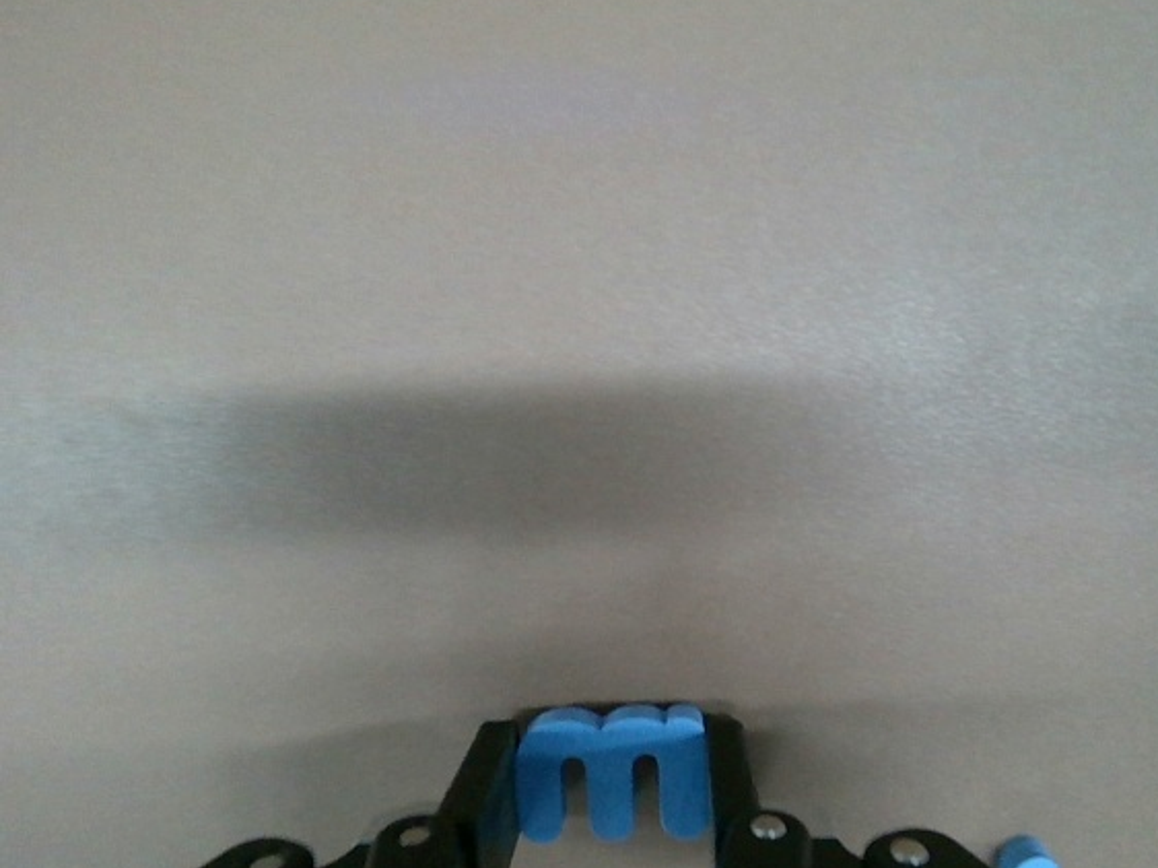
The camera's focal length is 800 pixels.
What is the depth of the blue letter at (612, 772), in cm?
15.2
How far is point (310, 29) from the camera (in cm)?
15.0
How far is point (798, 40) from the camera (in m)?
0.145
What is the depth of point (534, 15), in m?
0.147
